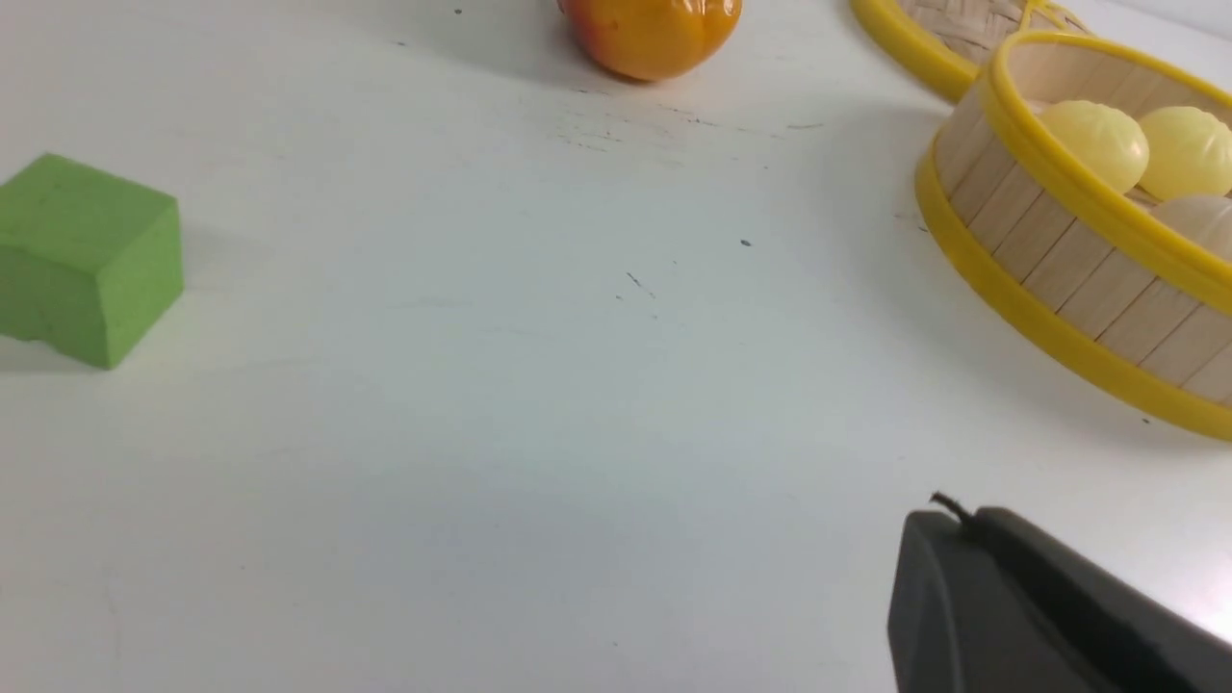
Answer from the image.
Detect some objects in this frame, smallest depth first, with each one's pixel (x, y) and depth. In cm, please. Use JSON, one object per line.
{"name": "green block", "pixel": [90, 259], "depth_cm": 21.0}
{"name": "round wooden basket", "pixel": [1083, 269], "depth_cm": 34.9}
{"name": "pale yellow ball", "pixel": [1104, 139], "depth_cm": 39.3}
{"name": "pale yellow ball", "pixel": [1191, 148], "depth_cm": 42.8}

